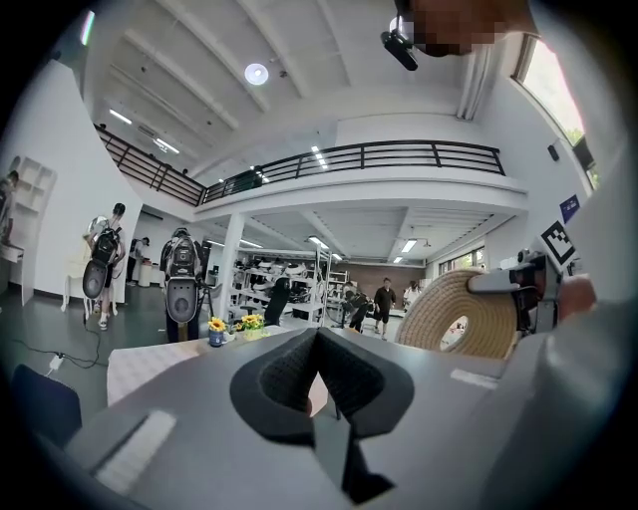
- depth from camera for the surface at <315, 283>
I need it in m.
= 2.16
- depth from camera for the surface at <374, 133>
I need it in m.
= 2.51
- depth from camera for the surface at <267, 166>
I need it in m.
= 3.28
